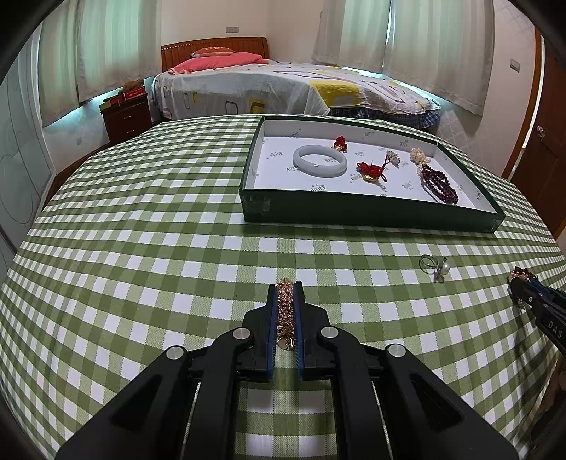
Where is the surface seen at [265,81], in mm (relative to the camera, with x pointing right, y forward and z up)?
(-67, 564, 499)

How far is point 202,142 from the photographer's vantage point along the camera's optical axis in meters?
0.310

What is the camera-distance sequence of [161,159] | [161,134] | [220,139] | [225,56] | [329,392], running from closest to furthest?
[329,392]
[161,159]
[220,139]
[161,134]
[225,56]

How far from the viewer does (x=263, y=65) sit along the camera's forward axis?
1.489 metres

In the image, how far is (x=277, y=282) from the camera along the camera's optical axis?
0.489 feet

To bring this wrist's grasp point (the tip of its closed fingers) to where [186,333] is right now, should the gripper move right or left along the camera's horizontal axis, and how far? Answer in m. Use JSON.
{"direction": "left", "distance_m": 0.064}

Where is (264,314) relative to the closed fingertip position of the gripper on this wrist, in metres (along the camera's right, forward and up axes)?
(-0.010, -0.038, 0.000)

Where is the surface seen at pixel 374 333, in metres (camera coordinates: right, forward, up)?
(0.057, 0.124, -0.063)

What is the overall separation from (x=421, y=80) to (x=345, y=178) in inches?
65.99

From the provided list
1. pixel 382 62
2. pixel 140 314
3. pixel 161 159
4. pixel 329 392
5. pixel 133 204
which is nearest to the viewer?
pixel 329 392

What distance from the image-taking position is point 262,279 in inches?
5.93

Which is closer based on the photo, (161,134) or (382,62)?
(161,134)

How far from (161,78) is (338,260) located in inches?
84.47

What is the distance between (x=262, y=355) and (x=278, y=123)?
0.325 metres

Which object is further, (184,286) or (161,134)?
(161,134)

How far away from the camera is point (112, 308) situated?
120 millimetres

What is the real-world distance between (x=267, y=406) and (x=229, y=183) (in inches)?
8.30

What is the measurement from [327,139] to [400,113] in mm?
815

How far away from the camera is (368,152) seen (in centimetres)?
30.2

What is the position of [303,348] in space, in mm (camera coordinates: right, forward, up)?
(6, 73, -41)

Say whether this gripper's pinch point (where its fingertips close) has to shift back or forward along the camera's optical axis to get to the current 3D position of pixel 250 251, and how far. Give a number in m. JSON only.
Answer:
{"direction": "forward", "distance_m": 0.036}

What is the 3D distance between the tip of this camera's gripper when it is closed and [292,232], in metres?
0.065

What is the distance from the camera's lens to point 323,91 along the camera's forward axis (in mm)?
496

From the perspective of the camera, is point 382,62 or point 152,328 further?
point 382,62

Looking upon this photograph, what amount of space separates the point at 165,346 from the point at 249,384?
0.059 meters

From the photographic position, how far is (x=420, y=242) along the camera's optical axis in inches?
7.16

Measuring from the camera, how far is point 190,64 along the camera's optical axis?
1350 millimetres
